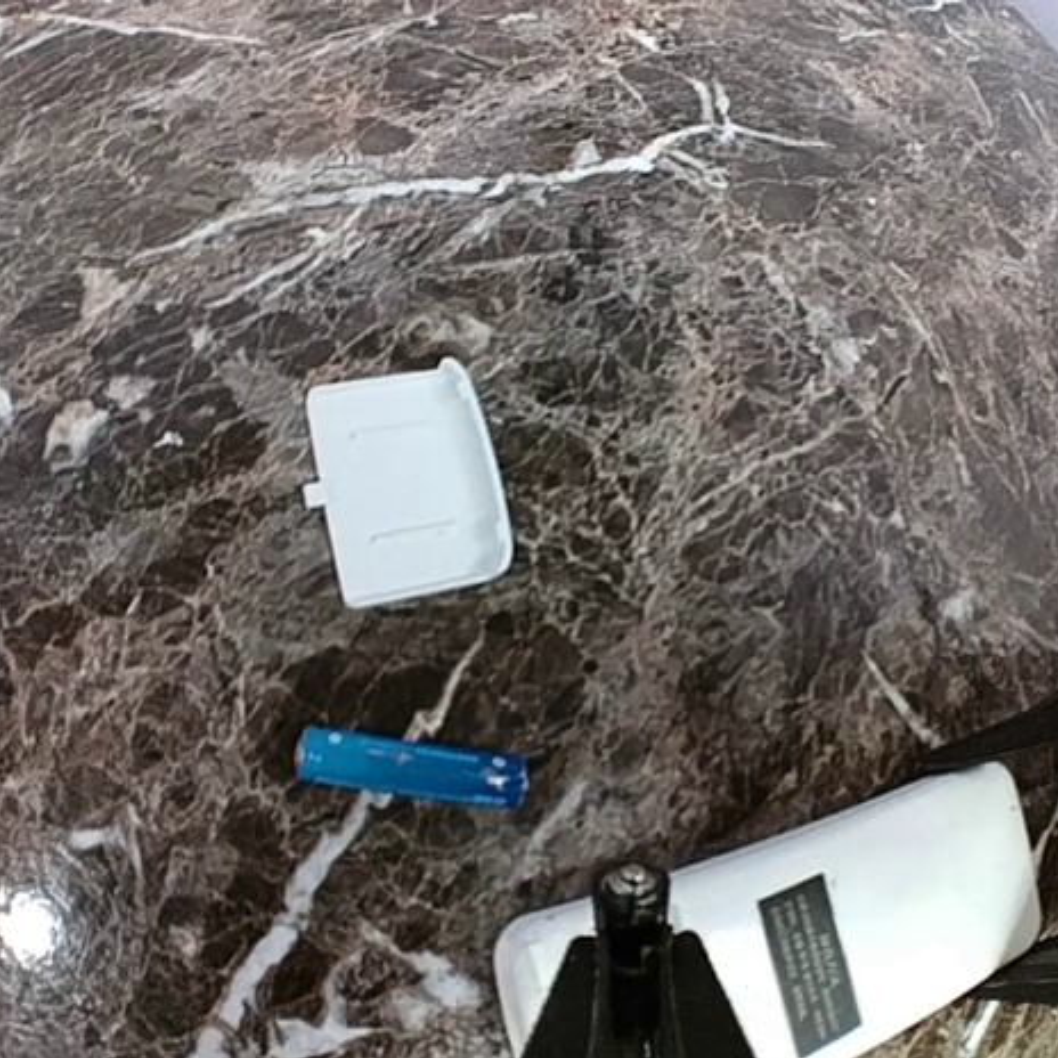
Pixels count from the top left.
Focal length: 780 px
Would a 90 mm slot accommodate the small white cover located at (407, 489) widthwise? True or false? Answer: true
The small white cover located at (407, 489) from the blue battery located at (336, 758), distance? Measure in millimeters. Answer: 57 mm
